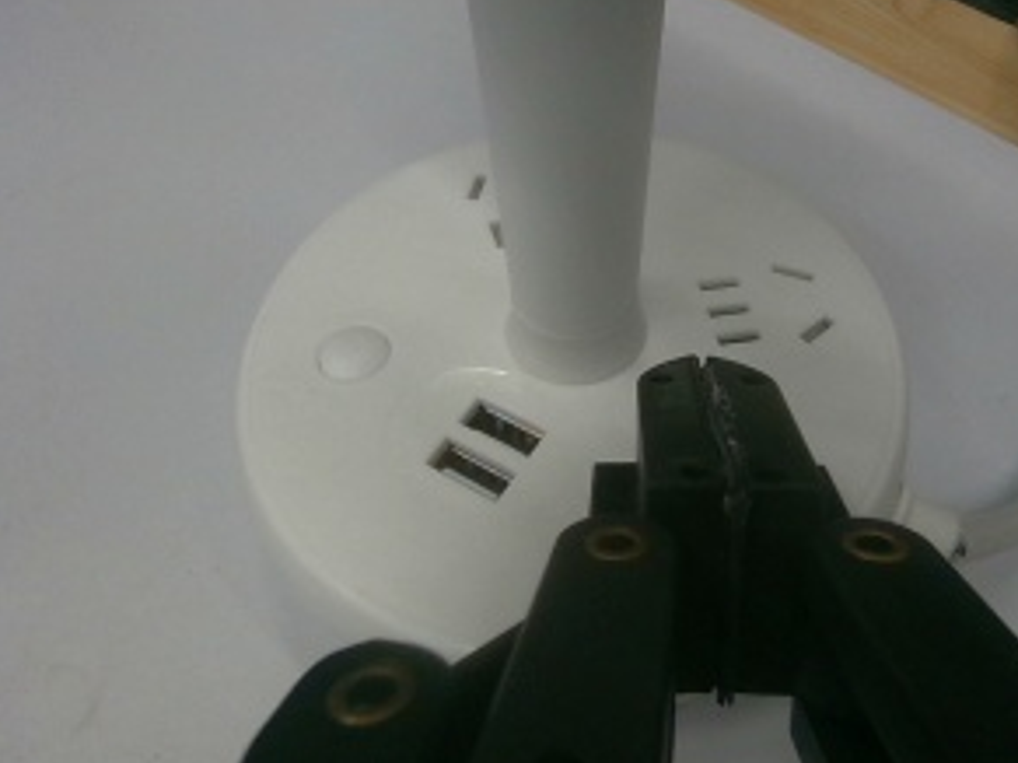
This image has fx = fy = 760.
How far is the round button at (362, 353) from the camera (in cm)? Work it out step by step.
Actual span ≈ 1.3 cm
Endpoints: (316, 353), (390, 353)
Span in the image = 390 − 316 = 74 px
Distance = focal length × actual span ÷ span in the image = 760 × 1.3 ÷ 74 = 13.4 cm
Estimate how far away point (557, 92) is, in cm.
8.7
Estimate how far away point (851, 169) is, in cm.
20.9
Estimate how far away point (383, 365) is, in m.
0.13
